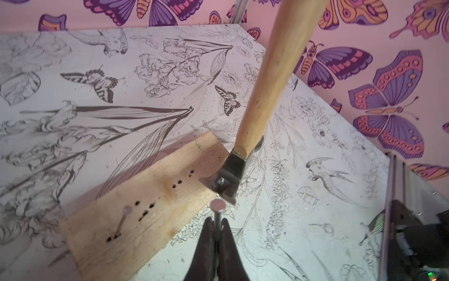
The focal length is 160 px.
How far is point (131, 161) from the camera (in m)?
0.234
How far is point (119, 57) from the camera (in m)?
0.337
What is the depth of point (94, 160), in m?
0.218
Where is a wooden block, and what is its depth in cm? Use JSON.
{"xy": [113, 260], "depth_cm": 14.5}
